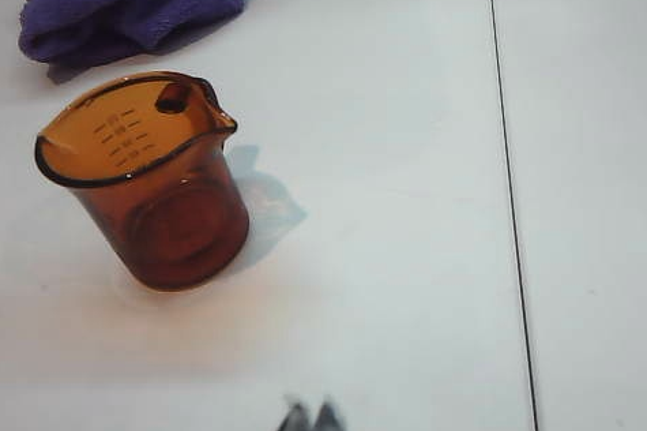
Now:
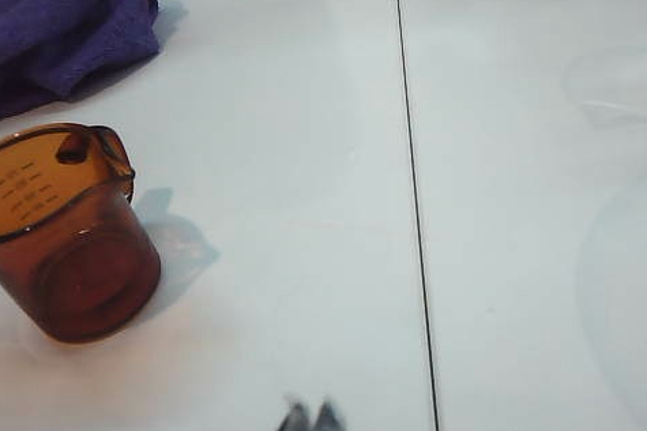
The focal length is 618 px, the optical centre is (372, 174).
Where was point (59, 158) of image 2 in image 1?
[157, 107]
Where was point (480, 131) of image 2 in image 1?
[577, 107]
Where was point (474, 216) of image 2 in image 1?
[571, 194]
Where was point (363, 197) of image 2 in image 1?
[452, 167]
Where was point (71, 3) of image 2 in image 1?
out of view
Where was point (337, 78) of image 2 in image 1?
[424, 44]
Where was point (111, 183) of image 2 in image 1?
[209, 135]
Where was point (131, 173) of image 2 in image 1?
[233, 126]
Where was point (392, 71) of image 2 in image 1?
[483, 40]
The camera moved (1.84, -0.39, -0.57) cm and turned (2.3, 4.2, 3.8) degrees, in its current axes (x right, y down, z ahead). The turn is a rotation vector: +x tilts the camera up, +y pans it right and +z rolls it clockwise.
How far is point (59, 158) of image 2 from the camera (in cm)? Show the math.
Match in image 1: (157, 107)
Lens distortion: small
Corrected for the turn = (157, 107) rotated by (-2.3, -4.2, -3.8) degrees = (102, 147)
Disparity in x = 102 - 59 = 43 px
Pixels from centre = 102 - 372 = -270 px
Depth = (focal length * move right - pixels from centre * move ahead) / disparity = (618 * 1.84 - (-270) * (-0.57)) / 43 = (1137.12 - 153.9) / 43 = 983.22 / 43 = 22.9 cm
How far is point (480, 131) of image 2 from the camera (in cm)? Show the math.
Match in image 1: (577, 107)
Lens distortion: small
Corrected for the turn = (577, 107) rotated by (-2.3, -4.2, -3.8) degrees = (523, 122)
Disparity in x = 523 - 480 = 43 px
Pixels from centre = 523 - 372 = 151 px
Depth = (focal length * move right - pixels from centre * move ahead) / disparity = (618 * 1.84 - 151 * (-0.57)) / 43 = (1137.12 - (-86.07)) / 43 = 1223.19 / 43 = 28.4 cm
